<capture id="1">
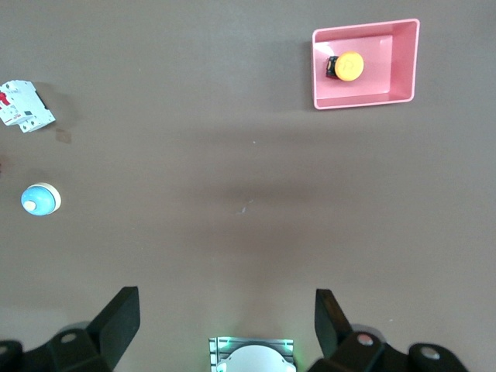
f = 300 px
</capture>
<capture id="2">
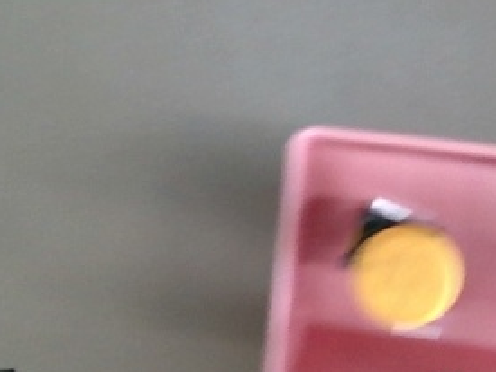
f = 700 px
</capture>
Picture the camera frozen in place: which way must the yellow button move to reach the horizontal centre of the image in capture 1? left
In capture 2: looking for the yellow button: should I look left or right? right
